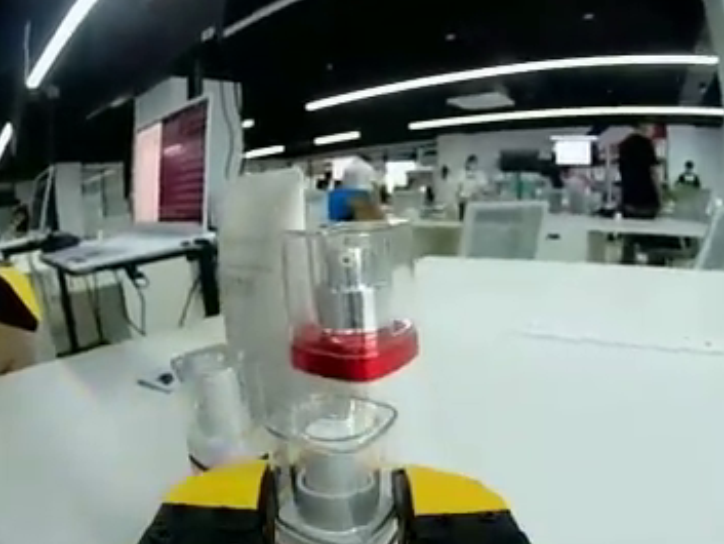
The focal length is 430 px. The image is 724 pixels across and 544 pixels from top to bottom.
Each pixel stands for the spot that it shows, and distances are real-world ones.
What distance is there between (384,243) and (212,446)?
94 mm

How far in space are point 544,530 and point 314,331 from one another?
0.175 metres

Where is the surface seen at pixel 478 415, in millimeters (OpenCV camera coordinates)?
(97, 118, 334)

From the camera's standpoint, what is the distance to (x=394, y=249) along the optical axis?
14.4 centimetres

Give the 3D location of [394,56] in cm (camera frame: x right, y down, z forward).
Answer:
(40.5, -252.7, 463.9)

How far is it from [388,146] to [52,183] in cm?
458.6

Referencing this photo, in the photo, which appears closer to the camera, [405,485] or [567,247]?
[405,485]

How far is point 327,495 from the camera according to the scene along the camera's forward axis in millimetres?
94

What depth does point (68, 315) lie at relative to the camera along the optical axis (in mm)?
1427

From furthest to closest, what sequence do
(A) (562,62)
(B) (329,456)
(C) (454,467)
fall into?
(A) (562,62)
(C) (454,467)
(B) (329,456)

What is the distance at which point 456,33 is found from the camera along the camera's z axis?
13.004 ft

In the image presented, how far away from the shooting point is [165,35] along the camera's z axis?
0.599 metres

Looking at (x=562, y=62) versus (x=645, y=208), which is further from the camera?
(x=562, y=62)

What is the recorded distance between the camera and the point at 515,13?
342.3 centimetres

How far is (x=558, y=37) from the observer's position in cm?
378.0

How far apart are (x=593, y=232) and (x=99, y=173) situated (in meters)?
5.114

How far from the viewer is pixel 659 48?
339.8 centimetres
